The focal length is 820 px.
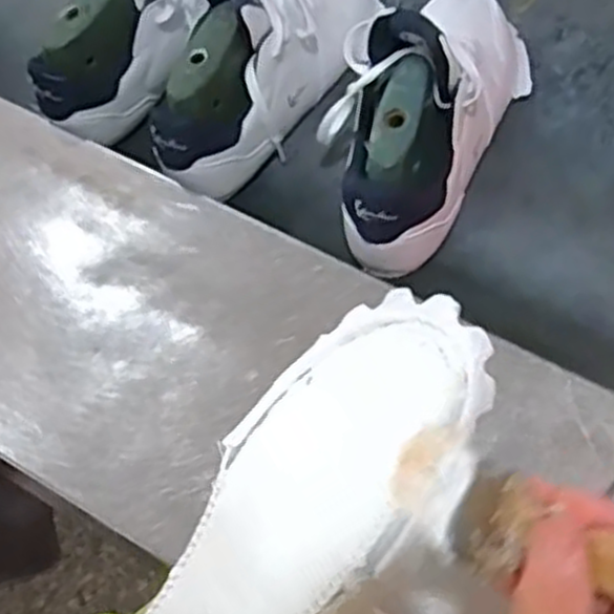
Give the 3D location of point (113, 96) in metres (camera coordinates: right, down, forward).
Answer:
(-0.155, -0.169, 0.695)

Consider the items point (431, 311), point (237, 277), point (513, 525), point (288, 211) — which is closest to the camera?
point (513, 525)

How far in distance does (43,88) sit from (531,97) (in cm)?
39.4

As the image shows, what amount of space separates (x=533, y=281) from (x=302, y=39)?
0.266 metres

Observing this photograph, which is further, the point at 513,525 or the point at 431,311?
the point at 431,311

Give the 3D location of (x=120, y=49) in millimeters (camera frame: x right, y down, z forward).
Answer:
(-147, -201, 682)

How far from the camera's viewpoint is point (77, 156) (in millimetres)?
668

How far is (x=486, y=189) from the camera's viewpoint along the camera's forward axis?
0.652m

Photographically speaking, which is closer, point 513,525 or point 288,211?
point 513,525

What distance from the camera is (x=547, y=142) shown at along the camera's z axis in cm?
67.7

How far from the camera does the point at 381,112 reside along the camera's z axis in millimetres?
585

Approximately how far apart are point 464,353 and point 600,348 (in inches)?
11.34

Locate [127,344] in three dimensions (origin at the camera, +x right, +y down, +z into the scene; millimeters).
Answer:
(-126, 28, 587)

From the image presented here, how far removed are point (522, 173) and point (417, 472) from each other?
1.402 ft

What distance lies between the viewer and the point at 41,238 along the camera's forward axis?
0.638 metres

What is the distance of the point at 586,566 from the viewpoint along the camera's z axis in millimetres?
223

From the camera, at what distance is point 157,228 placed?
0.630 meters

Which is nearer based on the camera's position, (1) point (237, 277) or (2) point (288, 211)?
(1) point (237, 277)

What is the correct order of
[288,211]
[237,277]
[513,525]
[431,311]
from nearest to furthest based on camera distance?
[513,525]
[431,311]
[237,277]
[288,211]

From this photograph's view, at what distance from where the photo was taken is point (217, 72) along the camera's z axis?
0.637 m

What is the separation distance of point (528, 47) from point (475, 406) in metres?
0.519

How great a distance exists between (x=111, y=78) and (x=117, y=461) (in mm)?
318

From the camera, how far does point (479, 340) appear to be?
0.321 meters
